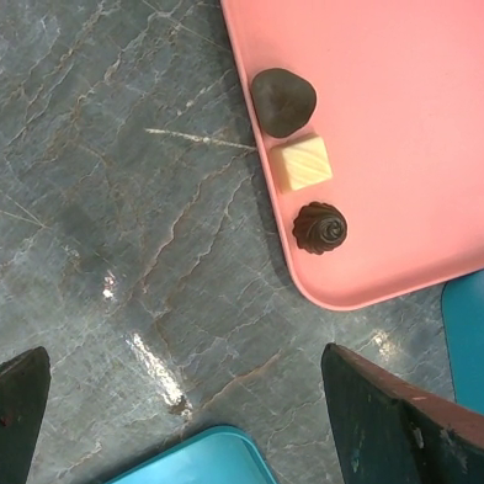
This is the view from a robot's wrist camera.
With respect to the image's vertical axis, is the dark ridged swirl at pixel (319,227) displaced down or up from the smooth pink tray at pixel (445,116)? down
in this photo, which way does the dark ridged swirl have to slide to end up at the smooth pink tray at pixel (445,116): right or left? right
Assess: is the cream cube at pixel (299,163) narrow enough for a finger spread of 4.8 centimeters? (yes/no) yes
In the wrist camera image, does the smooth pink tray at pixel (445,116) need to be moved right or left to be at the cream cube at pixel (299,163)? left
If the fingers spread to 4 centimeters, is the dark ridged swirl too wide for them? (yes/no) no
